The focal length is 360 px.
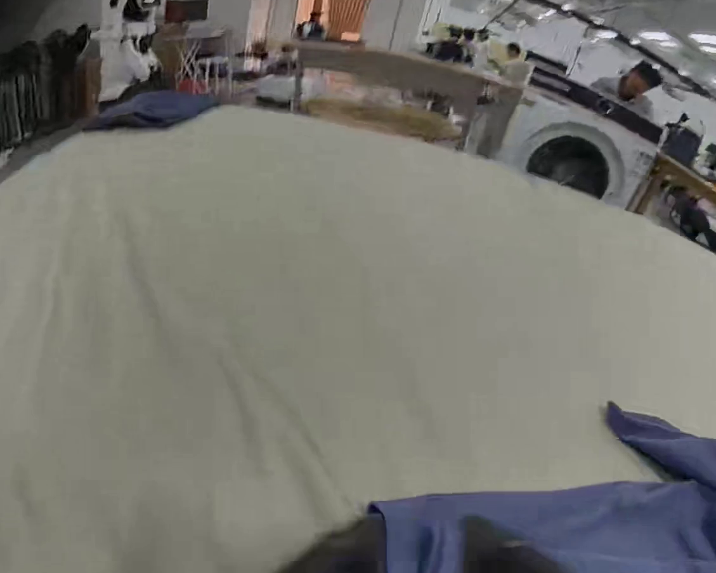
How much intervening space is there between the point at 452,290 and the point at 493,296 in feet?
0.147

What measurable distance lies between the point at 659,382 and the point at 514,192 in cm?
43.4

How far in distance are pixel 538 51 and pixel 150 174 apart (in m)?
7.845

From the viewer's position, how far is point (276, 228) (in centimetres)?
38.7

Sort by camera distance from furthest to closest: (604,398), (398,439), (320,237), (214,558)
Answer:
1. (320,237)
2. (604,398)
3. (398,439)
4. (214,558)

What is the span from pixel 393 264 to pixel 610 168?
4.227ft

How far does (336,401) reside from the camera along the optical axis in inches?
9.15

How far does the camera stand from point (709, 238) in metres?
2.742

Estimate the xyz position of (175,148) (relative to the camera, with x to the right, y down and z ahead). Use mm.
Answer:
(-309, -241, 548)

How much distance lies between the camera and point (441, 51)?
2.184m

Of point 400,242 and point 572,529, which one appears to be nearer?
point 572,529

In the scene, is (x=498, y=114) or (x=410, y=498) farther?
(x=498, y=114)

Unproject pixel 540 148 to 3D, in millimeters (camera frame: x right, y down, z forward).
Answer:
(652, -547, 1194)

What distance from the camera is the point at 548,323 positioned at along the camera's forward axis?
334mm

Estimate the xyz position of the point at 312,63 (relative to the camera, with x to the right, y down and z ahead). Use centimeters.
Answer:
(-20.9, -89.7, 130.1)

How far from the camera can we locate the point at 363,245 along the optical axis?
38.5cm

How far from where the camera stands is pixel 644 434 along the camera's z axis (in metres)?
0.219

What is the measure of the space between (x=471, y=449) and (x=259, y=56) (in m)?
3.653

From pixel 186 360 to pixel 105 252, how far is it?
181 mm

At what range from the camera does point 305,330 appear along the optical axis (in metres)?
0.279

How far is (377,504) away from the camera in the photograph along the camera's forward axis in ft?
0.559

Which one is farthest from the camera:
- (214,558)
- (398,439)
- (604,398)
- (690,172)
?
(690,172)

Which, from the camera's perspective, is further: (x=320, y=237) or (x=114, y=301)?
(x=320, y=237)
